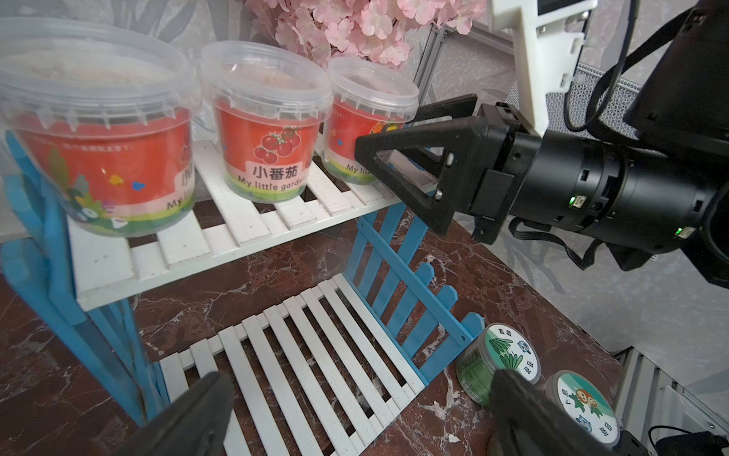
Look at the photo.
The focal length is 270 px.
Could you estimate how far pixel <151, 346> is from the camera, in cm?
34.2 centimetres from the camera.
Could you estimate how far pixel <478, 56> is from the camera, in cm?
65.7 centimetres from the camera.
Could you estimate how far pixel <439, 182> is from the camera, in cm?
16.1 centimetres from the camera.
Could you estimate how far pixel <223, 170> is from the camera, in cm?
16.9 centimetres from the camera.
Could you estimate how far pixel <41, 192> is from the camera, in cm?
12.7 centimetres from the camera.
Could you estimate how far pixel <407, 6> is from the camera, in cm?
32.3 centimetres from the camera.
